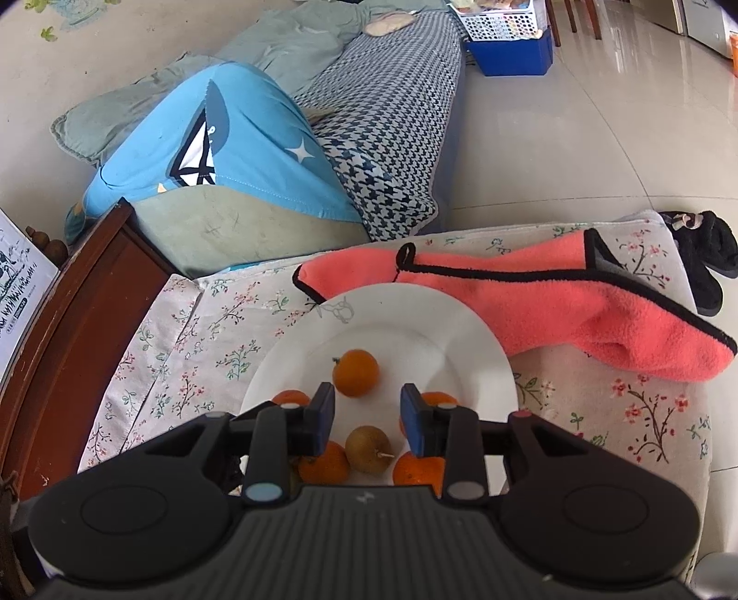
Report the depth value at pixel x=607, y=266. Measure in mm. 162 mm
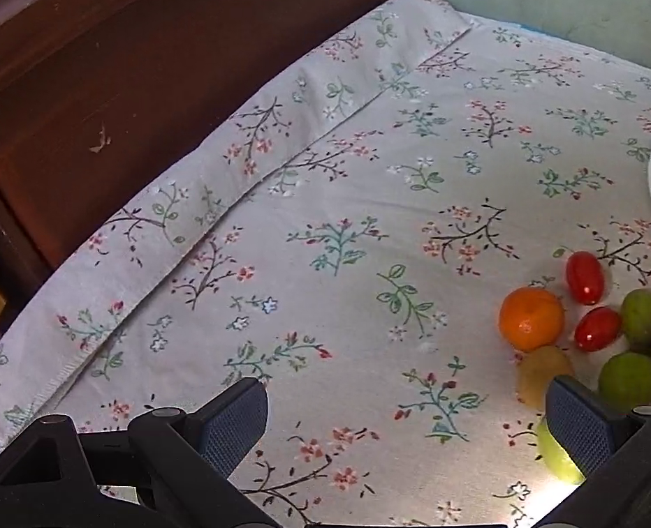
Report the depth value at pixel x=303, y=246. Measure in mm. 303 mm
